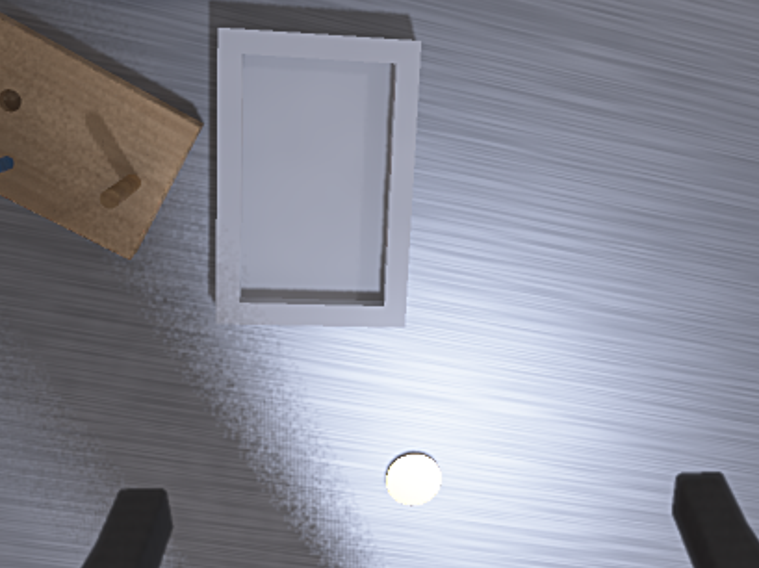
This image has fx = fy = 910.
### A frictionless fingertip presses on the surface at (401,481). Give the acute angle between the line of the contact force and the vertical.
0°

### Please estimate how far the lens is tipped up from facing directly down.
15°

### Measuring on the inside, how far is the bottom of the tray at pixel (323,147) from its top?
0.8 cm

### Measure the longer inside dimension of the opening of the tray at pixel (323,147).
9.1 cm

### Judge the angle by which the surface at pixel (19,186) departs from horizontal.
0°

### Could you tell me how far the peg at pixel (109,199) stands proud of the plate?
3.9 cm

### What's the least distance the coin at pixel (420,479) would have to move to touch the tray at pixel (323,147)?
6.0 cm

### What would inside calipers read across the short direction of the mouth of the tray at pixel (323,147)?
5.5 cm

